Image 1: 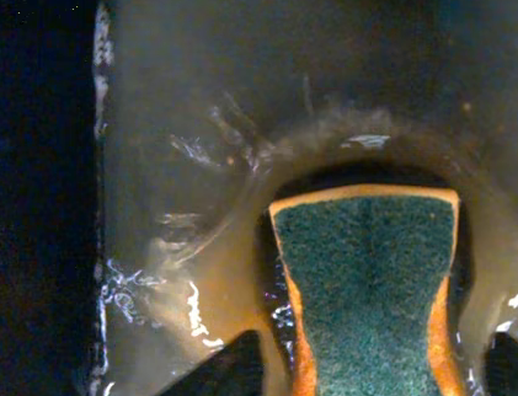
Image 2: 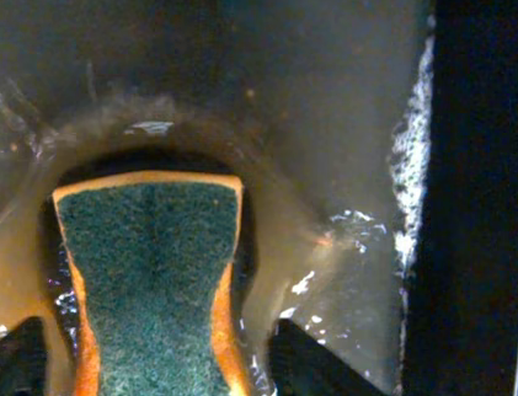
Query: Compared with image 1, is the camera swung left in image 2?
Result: no
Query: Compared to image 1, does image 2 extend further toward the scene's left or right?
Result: right
